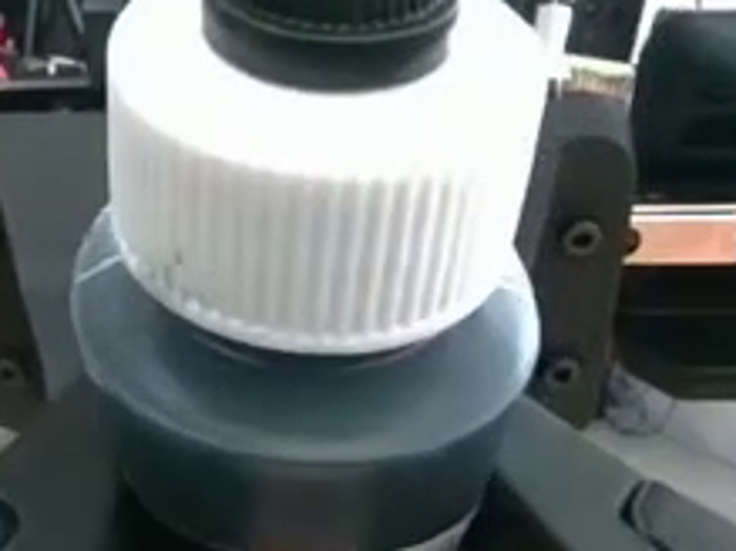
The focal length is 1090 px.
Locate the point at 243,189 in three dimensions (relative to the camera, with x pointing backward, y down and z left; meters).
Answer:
(-0.063, -0.005, 0.007)

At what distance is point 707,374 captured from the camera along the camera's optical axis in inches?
7.16

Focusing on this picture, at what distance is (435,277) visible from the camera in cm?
6.9

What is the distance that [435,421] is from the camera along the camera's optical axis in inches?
2.85

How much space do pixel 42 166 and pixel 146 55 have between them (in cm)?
7.8

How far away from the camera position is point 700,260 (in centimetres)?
17.8

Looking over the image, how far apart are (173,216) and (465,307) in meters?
0.02

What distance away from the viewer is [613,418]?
11.421 ft

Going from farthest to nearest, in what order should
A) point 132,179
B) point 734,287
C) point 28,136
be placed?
point 734,287, point 28,136, point 132,179

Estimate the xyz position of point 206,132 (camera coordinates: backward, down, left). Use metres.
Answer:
(-0.063, -0.008, 0.010)

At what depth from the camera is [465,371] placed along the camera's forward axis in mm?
75

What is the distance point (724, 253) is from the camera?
0.18m

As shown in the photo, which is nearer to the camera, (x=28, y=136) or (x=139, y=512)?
(x=139, y=512)

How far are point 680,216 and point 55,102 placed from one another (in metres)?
0.09

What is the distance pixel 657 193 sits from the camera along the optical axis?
0.17m

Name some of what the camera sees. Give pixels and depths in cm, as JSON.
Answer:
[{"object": "white cap", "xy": [314, 162], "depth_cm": 6.3}, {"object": "bottle", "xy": [280, 465], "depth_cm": 6.9}]

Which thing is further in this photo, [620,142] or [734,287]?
[734,287]

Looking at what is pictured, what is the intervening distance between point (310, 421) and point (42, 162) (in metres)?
0.08
